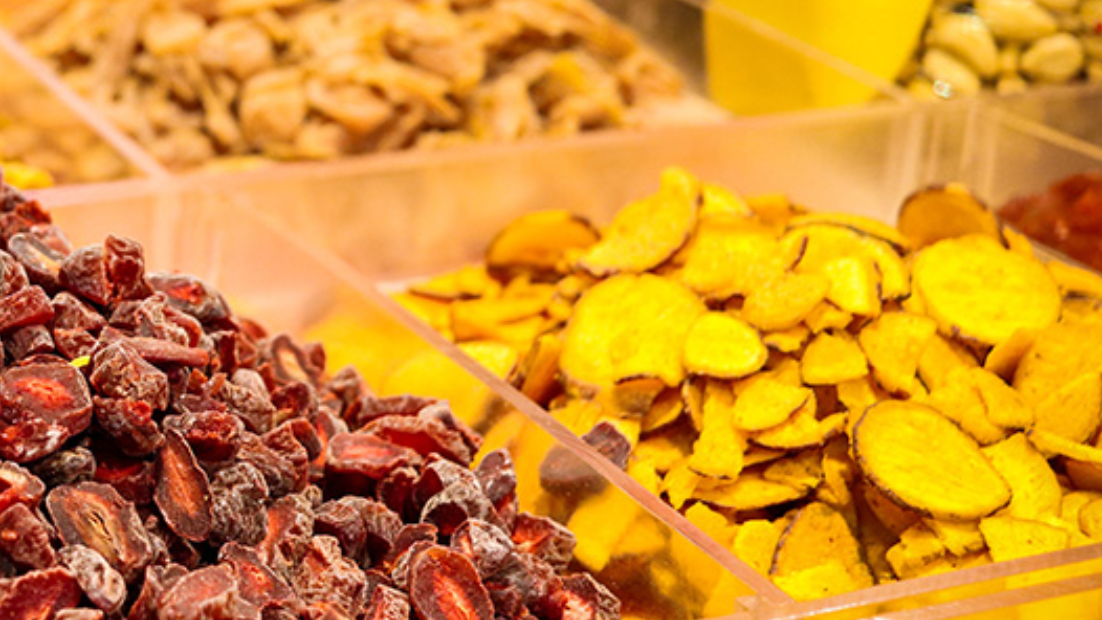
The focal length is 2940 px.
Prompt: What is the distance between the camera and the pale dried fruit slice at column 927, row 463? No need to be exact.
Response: Around 68 centimetres

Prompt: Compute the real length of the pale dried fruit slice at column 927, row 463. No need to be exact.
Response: Around 4 centimetres

